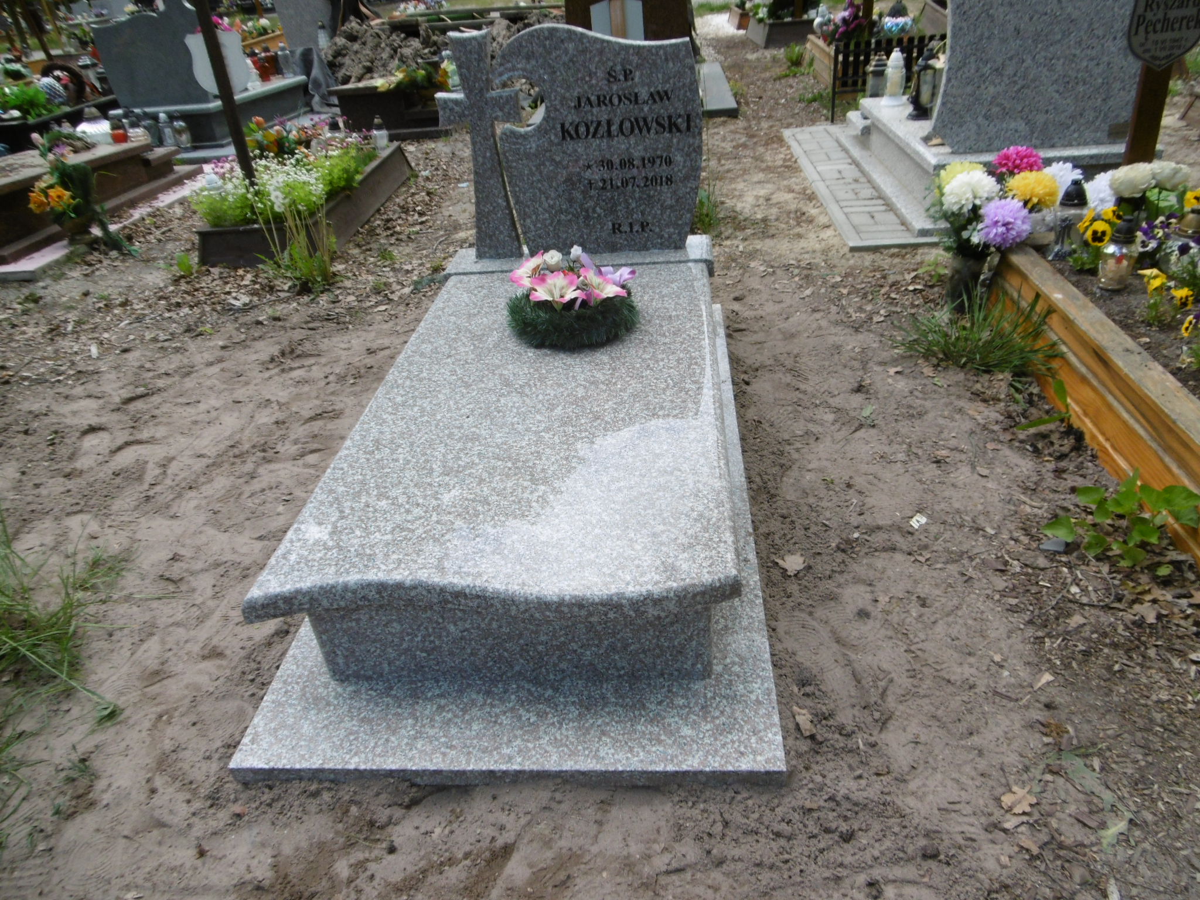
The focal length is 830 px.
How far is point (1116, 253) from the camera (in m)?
2.440
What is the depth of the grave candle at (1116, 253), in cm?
249.4
